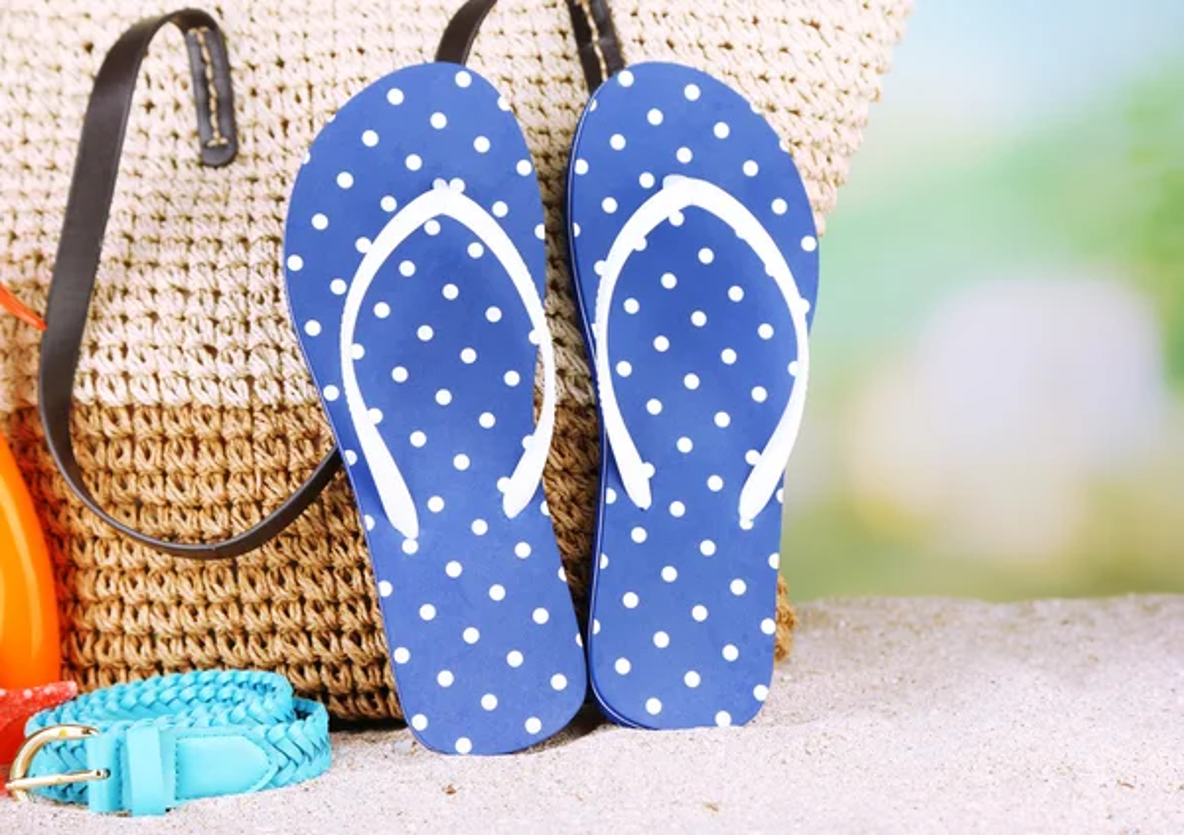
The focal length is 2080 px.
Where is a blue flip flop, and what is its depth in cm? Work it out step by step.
Location: (687, 383)
Edges: (687, 70), (687, 727)
Span in pixels = 727 - 70 = 657 px
Real span ≈ 25.4 cm
Depth = focal length × real span / span in pixels = 2080 × 25.4 / 657 = 80.4 cm
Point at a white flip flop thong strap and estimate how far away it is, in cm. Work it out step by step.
Location: (354, 397)
Edges: (417, 535), (441, 188)
Span in pixels = √((441 - 417)² + (535 - 188)²) = 348 px
Real span ≈ 13.1 cm
Depth = focal length × real span / span in pixels = 2080 × 13.1 / 348 = 78.3 cm
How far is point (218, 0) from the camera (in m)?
0.835
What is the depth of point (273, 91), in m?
0.826
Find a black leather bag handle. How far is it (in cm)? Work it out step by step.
Location: (89, 255)
Edges: (133, 26), (141, 543)
Span in pixels = √((141 - 133)² + (543 - 26)²) = 517 px
Real span ≈ 20.1 cm
Depth = focal length × real span / span in pixels = 2080 × 20.1 / 517 = 80.9 cm
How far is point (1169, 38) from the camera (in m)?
1.042
